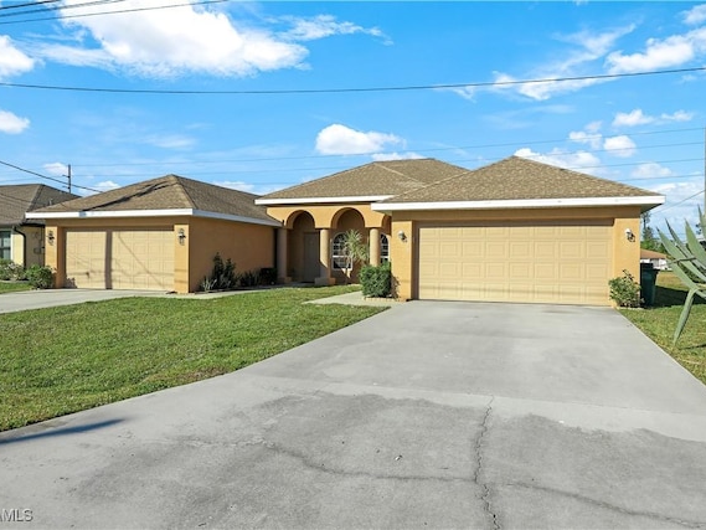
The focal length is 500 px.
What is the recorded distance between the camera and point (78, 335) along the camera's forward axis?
31.6ft

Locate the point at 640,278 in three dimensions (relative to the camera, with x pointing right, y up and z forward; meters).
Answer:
(8.17, -0.39, 14.31)

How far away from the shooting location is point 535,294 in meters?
14.7

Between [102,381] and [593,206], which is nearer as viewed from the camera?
[102,381]

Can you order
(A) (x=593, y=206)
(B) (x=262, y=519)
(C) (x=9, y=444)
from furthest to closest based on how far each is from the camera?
(A) (x=593, y=206) > (C) (x=9, y=444) > (B) (x=262, y=519)

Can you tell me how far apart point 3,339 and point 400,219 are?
34.9ft

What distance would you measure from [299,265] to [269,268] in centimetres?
211

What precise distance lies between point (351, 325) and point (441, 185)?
7527 millimetres

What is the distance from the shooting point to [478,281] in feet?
49.7

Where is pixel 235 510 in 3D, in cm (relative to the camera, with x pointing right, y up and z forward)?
(-74, -154, 312)

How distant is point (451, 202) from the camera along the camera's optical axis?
48.9 ft

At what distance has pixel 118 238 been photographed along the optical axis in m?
18.9

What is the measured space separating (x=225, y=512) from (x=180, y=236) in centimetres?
1544

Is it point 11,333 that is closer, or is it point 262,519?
point 262,519

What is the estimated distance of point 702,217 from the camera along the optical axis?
887cm

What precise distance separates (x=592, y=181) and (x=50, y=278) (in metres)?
19.6

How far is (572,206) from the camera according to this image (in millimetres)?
14007

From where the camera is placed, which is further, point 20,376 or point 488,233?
point 488,233

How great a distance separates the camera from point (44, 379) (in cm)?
660

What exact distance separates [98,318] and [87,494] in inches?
369

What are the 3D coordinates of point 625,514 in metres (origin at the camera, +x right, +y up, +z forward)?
(1.69, -1.55, 3.13)

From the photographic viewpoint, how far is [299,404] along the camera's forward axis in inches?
208

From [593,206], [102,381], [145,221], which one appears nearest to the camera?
[102,381]
